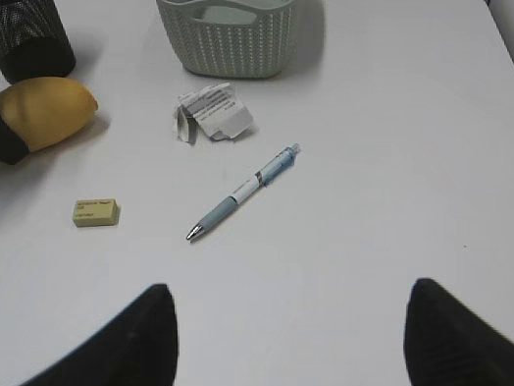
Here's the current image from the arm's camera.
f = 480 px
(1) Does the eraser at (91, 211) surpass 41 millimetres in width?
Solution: no
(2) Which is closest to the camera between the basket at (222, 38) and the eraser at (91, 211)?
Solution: the eraser
